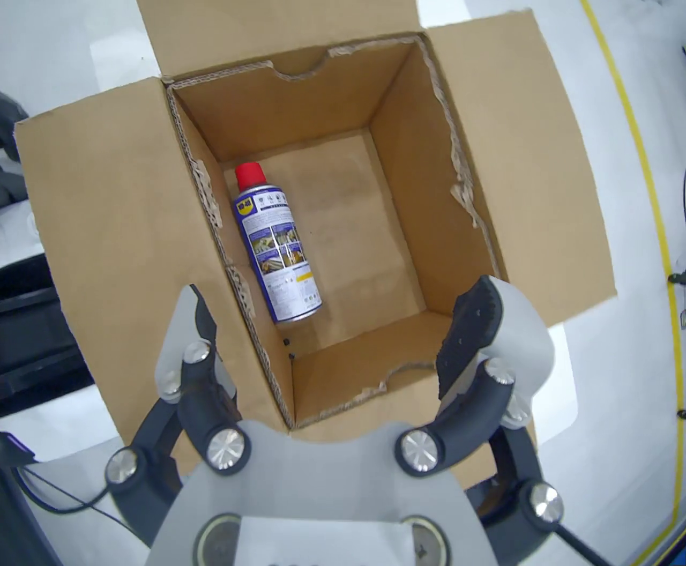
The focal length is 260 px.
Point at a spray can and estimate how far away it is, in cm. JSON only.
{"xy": [275, 246], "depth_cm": 28.9}
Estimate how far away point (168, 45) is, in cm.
17.9
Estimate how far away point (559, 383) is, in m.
0.442
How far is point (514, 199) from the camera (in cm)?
22.9
